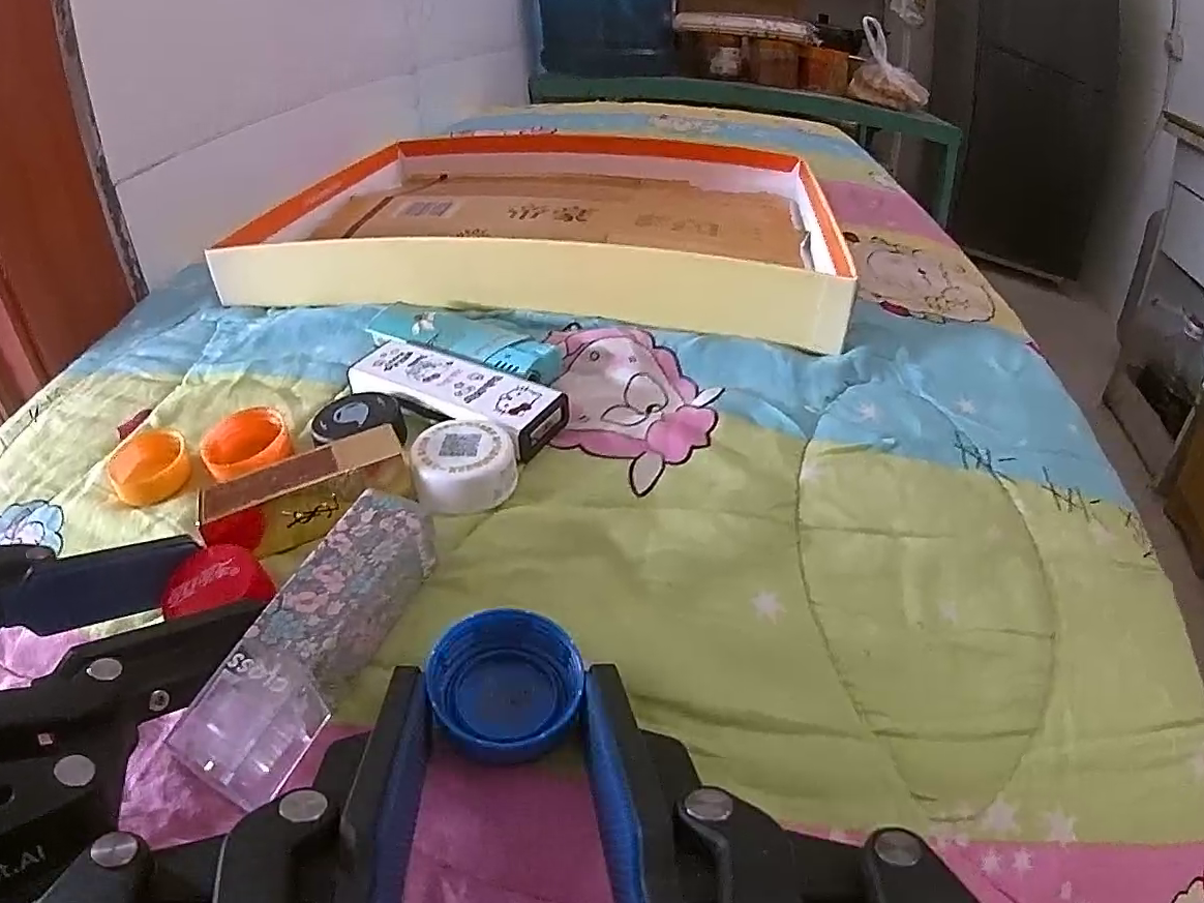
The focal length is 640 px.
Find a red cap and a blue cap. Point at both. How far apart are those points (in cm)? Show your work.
Red cap: at (218, 574), depth ~ 14.5 cm
Blue cap: at (506, 672), depth ~ 12.7 cm
Difference in the image plane ~ 7.3 cm
Depth difference = 14.5 - 12.7 = 1.8 cm
Straight-line distance = sqrt(difference in the image plane**2 + depth difference**2) = sqrt(7.3**2 + 1.8**2) = 7.5 cm
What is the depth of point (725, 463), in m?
0.179
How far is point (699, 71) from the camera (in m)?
0.939
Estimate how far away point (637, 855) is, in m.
0.071
